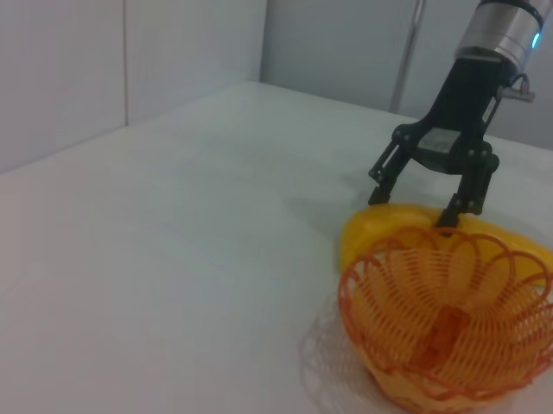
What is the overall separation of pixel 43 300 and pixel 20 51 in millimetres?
281

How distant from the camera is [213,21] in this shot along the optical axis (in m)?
0.838

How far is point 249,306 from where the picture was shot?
1.305ft

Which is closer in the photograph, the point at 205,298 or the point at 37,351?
the point at 37,351

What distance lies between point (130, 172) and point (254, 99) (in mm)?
369

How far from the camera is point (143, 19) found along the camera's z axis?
26.80 inches

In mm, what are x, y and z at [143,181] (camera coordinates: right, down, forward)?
(-136, -30, 567)

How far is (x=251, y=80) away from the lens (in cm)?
102.8

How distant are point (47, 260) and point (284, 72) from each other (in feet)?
2.339

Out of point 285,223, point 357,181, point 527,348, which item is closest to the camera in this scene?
point 527,348

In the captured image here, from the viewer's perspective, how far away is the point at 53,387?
0.311 metres

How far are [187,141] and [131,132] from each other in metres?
0.077

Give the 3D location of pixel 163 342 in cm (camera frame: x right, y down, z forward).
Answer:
(-7.2, 9.0, 35.4)

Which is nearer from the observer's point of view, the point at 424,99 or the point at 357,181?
the point at 357,181

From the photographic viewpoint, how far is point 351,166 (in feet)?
2.209

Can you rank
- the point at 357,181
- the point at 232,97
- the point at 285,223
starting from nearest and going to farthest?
the point at 285,223 < the point at 357,181 < the point at 232,97

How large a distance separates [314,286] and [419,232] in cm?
9.4

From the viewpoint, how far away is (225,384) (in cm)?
32.8

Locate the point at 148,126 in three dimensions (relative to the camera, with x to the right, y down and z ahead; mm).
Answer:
(-168, -114, 723)

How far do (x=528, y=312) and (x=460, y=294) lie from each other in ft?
0.149

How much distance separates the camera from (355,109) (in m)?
0.916

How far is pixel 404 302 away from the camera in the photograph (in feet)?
1.212
